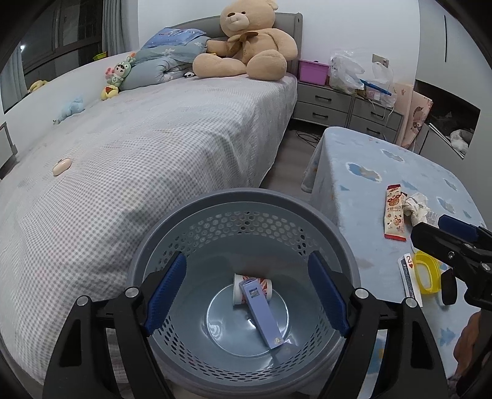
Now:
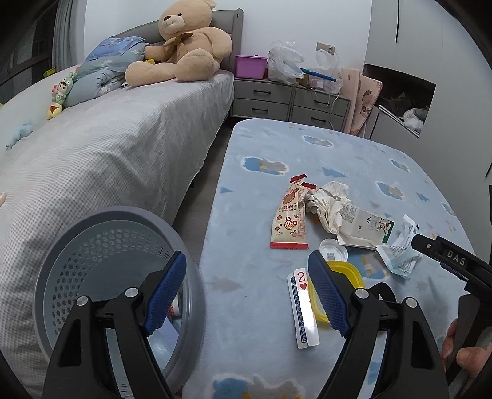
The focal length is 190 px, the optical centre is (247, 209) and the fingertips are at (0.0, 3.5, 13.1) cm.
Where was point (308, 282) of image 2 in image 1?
[414, 262]
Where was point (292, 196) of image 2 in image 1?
[396, 200]
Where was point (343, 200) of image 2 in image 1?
[425, 208]
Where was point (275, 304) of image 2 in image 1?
[394, 279]
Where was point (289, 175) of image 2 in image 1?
[384, 183]
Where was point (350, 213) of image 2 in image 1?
[432, 217]
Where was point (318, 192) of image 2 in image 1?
[409, 200]
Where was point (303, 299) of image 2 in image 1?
[412, 275]
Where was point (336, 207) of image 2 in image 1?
[423, 212]
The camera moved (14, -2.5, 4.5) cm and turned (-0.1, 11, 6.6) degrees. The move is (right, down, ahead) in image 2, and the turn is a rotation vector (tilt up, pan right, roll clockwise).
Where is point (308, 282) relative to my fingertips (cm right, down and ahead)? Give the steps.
In image 1: (414, 262)
Lens distortion: too large to triangulate
Estimated depth ≈ 17.9 cm
Right of the camera ≈ 6.4 cm
Down from the camera ≈ 7.5 cm
From the fingertips = (right, down, depth) - fingertips = (6.4, 7.5, 17.9) - (0.0, 3.5, 13.1) = (6.4, 4.0, 4.8) cm
Between the fingers? no
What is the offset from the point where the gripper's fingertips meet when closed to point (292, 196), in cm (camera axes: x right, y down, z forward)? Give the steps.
In image 1: (396, 200)
Lens distortion: too large to triangulate
Estimated depth ≈ 24.9 cm
Right of the camera ≈ 6.1 cm
Down from the camera ≈ -1.8 cm
From the fingertips = (right, down, depth) - fingertips = (6.1, -1.8, 24.9) - (0.0, 3.5, 13.1) = (6.1, -5.3, 11.8) cm
Between the fingers? no
